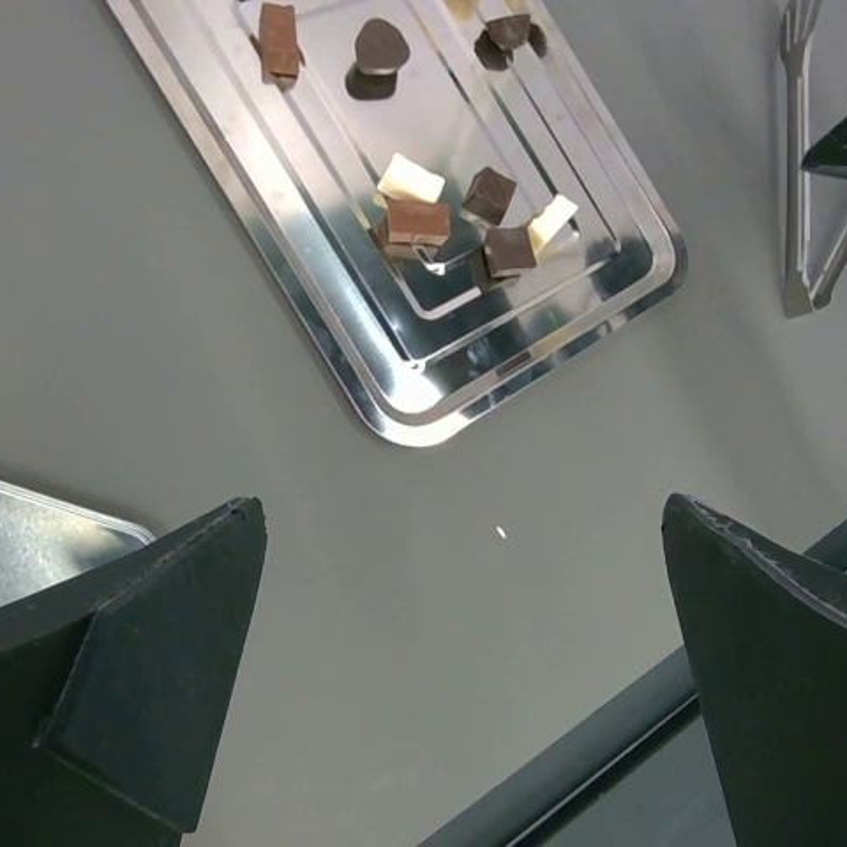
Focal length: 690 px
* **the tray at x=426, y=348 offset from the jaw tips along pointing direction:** 211 millimetres.
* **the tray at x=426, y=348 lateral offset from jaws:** 21 millimetres to the left.
